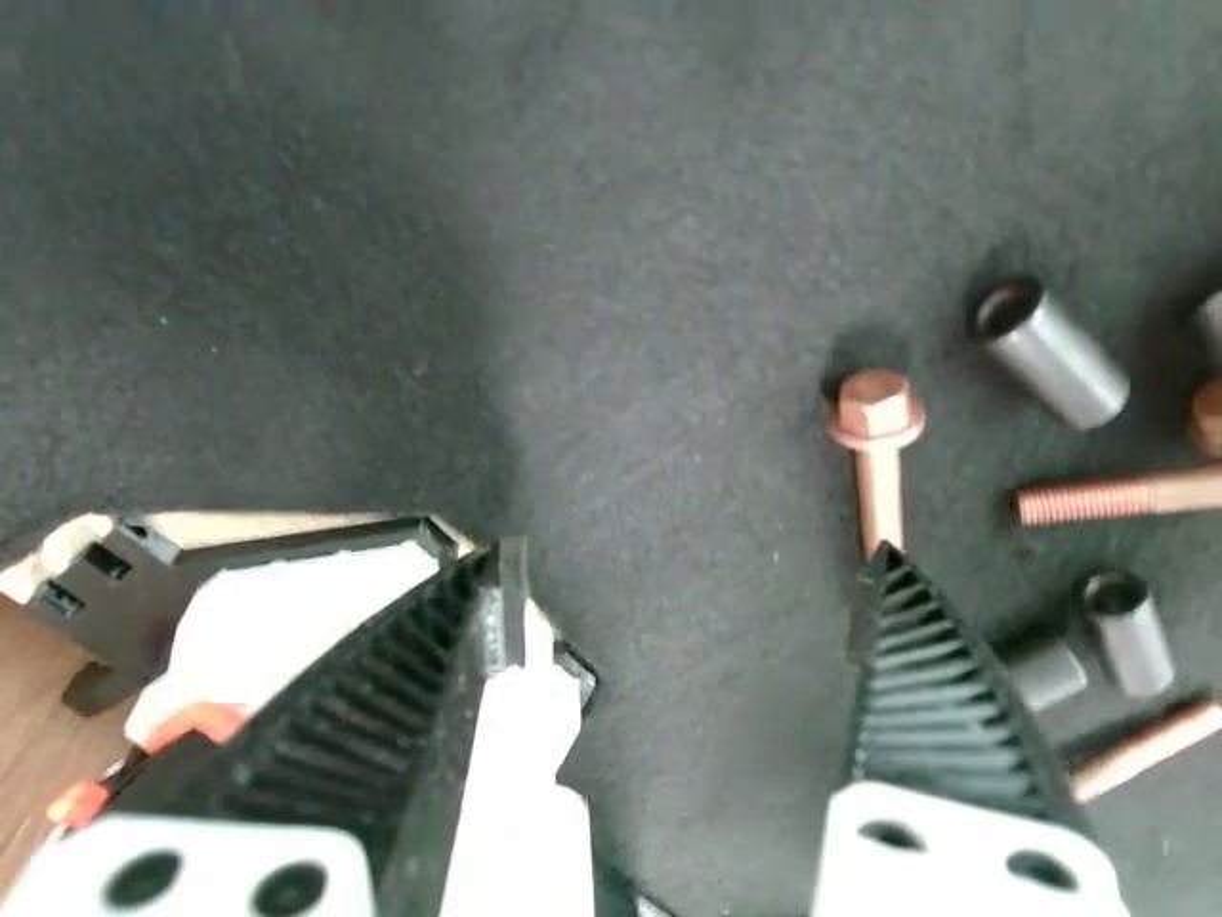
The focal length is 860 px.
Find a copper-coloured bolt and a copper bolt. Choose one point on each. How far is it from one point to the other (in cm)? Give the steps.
Copper-coloured bolt: at (875, 419), depth ≈ 18.1 cm
Copper bolt: at (1207, 402), depth ≈ 19.0 cm
Difference across the image ≈ 7.6 cm
Depth difference = 19.0 − 18.1 = 0.9 cm
Distance = √(difference across the image² + depth difference²) = √(7.6² + 0.9²) = 7.7 cm
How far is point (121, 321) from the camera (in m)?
0.175
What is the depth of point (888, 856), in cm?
7.5
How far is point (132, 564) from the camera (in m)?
0.196
